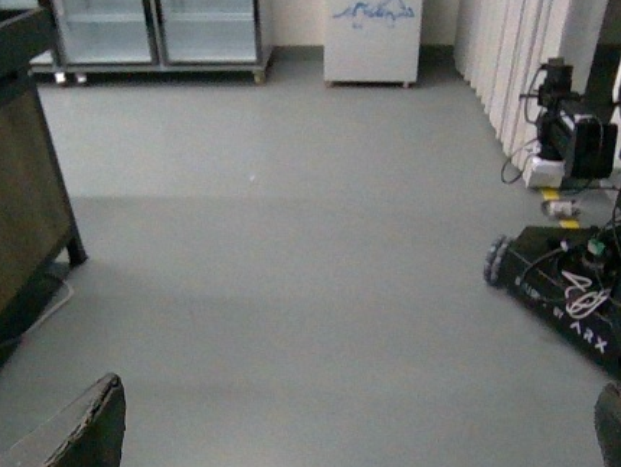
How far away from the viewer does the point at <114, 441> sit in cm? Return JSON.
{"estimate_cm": 9.3}

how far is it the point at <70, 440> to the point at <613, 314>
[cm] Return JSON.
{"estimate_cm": 121.4}

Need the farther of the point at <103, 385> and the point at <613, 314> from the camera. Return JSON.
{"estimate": "point at <613, 314>"}

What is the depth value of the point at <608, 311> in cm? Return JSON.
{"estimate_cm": 120.2}

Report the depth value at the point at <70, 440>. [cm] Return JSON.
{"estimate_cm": 7.9}

